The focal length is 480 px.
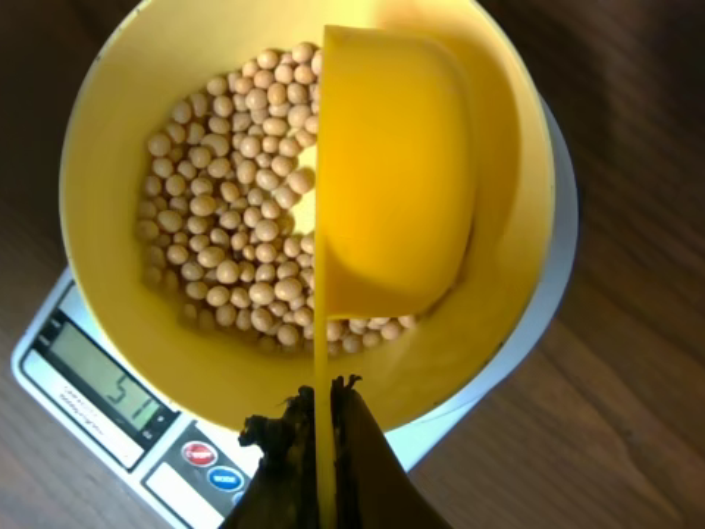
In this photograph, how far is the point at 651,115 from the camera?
184mm

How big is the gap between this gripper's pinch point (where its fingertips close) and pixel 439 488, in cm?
13.0

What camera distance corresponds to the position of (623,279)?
19.0 cm

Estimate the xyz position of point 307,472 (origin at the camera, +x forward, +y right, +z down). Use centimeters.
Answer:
(6.9, -0.7, 3.0)

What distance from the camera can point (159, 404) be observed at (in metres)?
0.191

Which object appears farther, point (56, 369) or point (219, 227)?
point (56, 369)

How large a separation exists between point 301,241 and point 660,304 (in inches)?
5.46

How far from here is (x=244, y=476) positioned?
0.193 m

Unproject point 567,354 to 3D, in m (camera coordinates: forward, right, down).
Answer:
(0.193, 0.083, 0.035)

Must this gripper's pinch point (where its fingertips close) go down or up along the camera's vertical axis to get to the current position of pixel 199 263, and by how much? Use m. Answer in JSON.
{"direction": "up", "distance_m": 0.035}

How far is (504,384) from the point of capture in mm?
196

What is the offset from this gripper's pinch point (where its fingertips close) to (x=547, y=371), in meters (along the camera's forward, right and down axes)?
(0.100, 0.085, 0.008)

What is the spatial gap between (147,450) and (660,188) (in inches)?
8.97

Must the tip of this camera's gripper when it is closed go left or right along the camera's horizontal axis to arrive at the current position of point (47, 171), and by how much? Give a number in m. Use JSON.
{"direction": "left", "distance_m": 0.124}

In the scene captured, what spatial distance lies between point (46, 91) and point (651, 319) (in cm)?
26.2

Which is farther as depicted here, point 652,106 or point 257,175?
point 652,106

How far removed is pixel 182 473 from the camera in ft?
0.643

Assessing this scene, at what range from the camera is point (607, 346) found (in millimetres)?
192

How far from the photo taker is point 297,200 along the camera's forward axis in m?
0.157

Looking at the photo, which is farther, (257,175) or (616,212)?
(616,212)

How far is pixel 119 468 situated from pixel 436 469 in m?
0.136

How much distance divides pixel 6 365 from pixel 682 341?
286 mm

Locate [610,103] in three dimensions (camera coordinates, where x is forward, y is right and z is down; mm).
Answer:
(184, 95, -60)

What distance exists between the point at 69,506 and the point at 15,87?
0.633 ft

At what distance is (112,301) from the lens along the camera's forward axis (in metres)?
0.133
